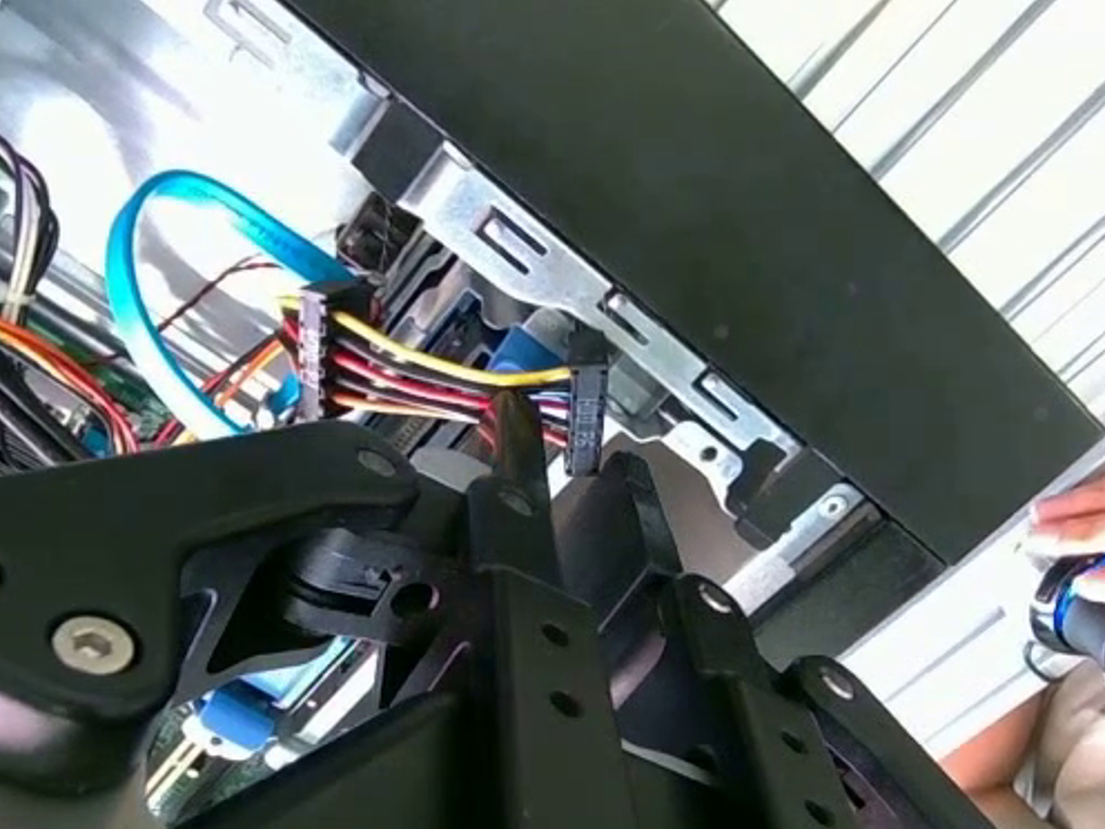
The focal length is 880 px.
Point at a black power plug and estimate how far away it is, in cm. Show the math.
Position in the image: (584, 422)
Opposite edges: (588, 328), (588, 475)
Size in pixels = 475 - 328 = 147 px
True size ≈ 2.5 cm
Depth = focal length × true size / size in pixels = 880 × 2.5 / 147 = 15.0 cm
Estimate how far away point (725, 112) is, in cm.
12.5
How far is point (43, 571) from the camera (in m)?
0.07
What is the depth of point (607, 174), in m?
0.13
